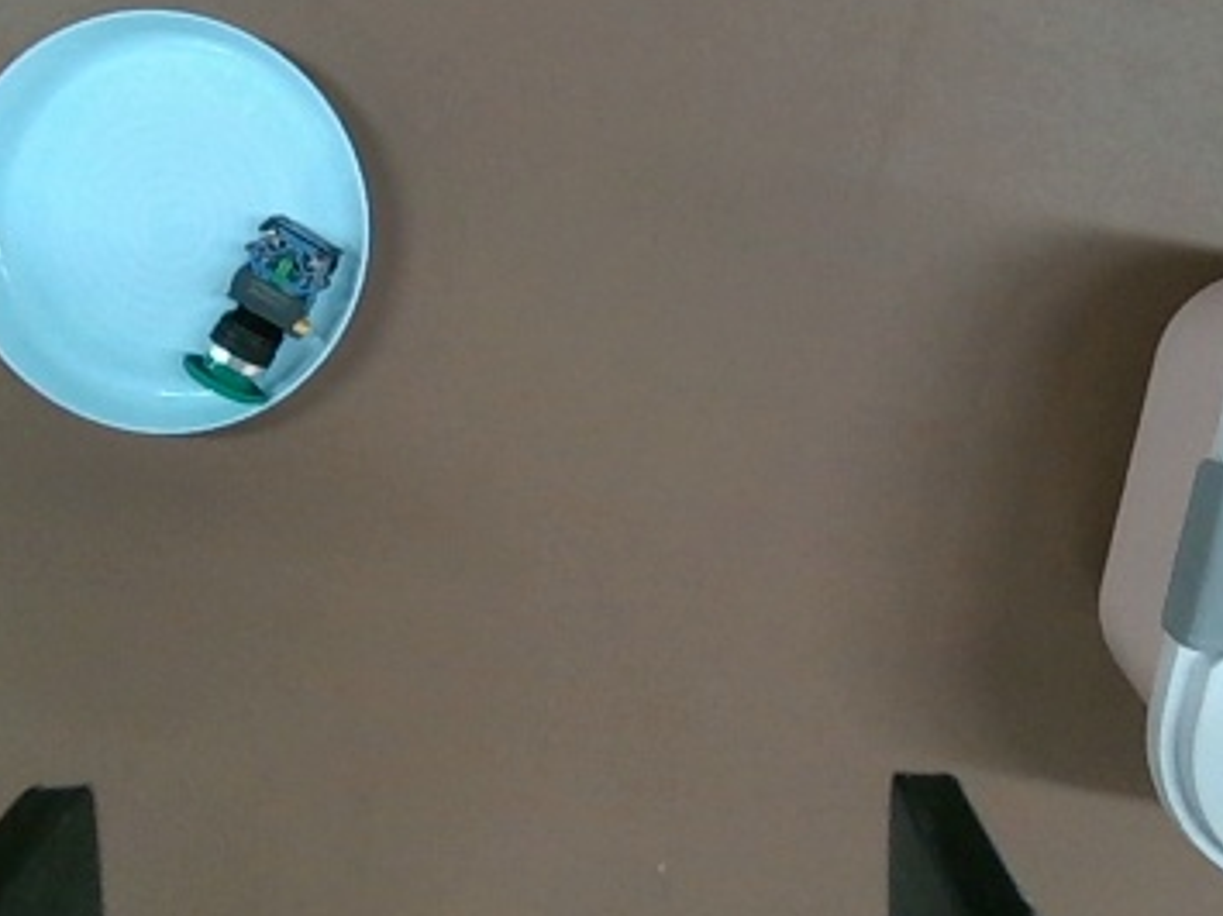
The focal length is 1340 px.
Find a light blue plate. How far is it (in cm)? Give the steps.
Pixel: (129, 153)
Edge pixels: (158, 12), (158, 432)
Size in the image = 432 - 12 = 420 px
Actual size ≈ 18.4 cm
Distance from the camera = focal length * actual size / size in the image = 1340 * 18.4 / 420 = 58.7 cm
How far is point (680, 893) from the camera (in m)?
0.631
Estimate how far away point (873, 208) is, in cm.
59.1
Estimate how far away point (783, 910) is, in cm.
63.1
